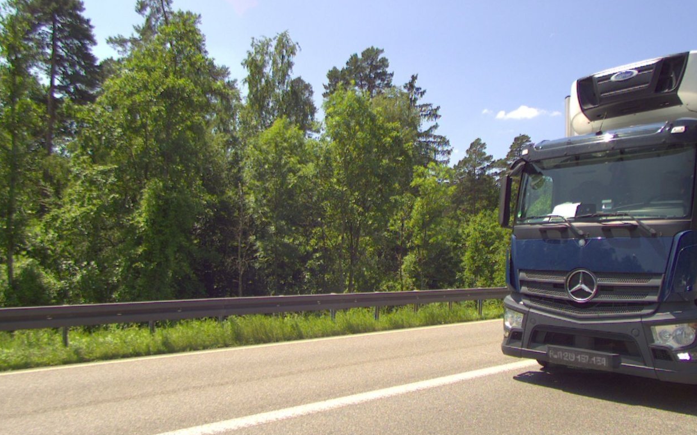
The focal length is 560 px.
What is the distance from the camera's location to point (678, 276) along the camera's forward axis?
18.6 ft

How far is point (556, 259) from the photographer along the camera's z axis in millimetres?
6611

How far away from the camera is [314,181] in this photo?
2602 centimetres

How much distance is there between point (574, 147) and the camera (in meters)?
6.71

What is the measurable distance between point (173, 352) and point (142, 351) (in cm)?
47

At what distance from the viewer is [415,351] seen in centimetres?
898

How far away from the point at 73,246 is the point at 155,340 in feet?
57.9

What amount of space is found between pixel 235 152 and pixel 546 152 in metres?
27.7

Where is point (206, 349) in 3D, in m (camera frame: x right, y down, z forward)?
(-2.30, 2.06, 8.83)

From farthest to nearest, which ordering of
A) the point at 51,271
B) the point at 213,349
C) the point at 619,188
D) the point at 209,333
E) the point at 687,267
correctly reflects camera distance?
the point at 51,271 → the point at 209,333 → the point at 213,349 → the point at 619,188 → the point at 687,267

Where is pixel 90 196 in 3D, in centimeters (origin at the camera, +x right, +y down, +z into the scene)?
(-1004, -80, 2148)

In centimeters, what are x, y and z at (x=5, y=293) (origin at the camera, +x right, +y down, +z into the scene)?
(-1035, 221, 1639)

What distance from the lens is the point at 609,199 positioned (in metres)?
6.33

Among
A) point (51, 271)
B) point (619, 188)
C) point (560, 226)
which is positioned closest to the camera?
point (560, 226)

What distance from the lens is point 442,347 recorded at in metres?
9.36

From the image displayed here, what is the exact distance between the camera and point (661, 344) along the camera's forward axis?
5723 millimetres

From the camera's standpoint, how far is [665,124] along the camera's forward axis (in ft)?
20.1

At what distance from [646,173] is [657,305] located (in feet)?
7.43

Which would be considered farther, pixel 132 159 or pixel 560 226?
pixel 132 159

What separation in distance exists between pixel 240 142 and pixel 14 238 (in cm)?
1639

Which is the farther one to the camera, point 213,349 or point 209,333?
point 209,333

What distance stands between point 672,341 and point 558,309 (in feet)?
3.95

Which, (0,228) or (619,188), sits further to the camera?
(0,228)
